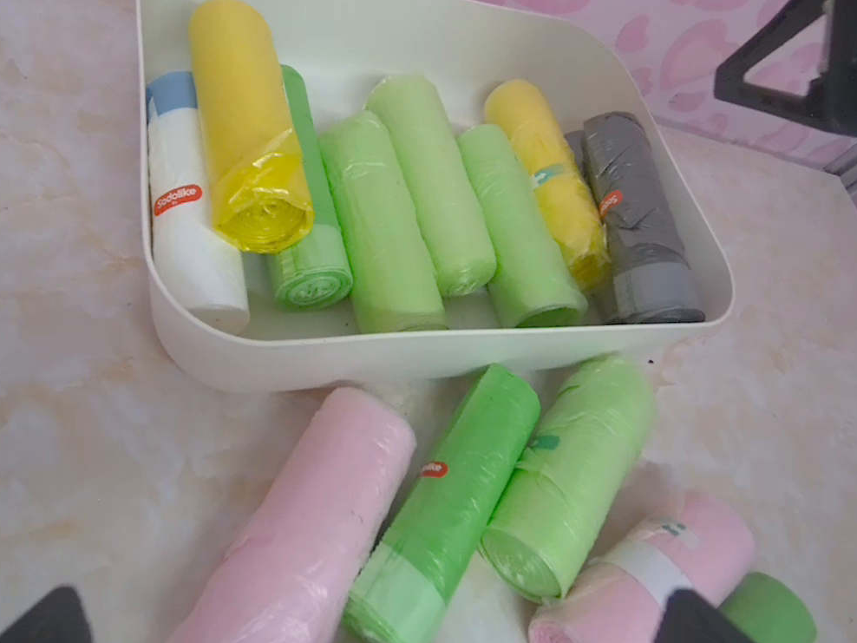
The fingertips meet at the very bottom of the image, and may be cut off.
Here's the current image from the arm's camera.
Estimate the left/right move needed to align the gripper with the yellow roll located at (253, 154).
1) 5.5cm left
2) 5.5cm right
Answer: 1
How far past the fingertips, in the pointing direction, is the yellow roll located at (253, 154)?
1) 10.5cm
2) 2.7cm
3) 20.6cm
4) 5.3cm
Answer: 3
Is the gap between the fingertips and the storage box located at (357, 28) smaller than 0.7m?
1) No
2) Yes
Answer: 2
